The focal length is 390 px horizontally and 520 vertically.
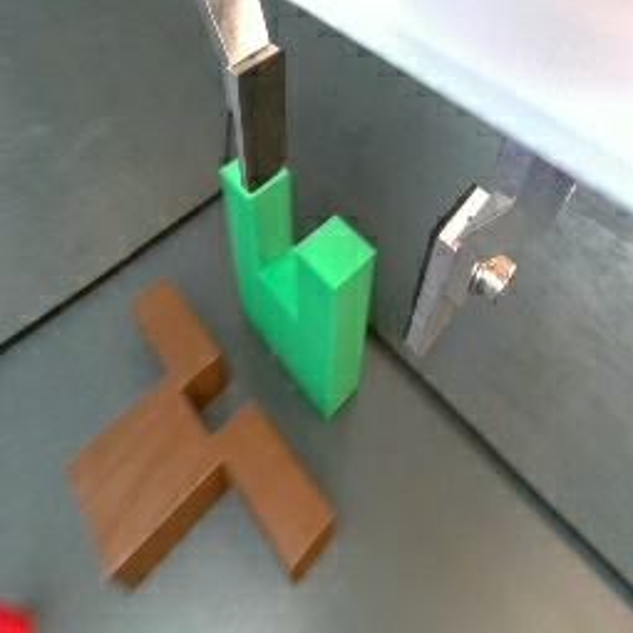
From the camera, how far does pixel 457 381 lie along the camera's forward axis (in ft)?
0.863

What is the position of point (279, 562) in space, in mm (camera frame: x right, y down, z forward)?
(-22, 107, 224)

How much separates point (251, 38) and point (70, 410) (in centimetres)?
23.1

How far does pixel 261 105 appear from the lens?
0.497 ft

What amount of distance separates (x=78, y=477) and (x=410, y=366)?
219mm

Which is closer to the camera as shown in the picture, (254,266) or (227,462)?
(227,462)

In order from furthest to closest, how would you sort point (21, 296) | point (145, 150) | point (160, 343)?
point (145, 150) > point (21, 296) > point (160, 343)

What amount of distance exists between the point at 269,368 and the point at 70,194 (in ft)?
0.633

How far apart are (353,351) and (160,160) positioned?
22.6cm

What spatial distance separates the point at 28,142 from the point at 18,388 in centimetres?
14.0

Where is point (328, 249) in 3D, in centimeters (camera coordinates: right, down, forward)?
(0.6, -2.6, 20.4)

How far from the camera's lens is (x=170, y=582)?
21.7cm

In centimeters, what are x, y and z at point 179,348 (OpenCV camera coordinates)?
(-9.1, 1.6, 25.8)

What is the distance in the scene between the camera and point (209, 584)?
0.217m

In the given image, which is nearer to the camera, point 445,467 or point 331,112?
point 445,467

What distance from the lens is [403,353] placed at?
28.3cm

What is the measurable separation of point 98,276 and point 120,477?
15.7 centimetres

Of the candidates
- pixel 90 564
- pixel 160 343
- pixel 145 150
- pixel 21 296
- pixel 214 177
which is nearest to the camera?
pixel 90 564

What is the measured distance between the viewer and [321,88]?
0.327 m

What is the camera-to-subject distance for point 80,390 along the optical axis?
275mm

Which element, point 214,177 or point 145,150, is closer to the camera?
point 145,150

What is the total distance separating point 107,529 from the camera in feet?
0.662

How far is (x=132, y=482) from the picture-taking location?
0.214m
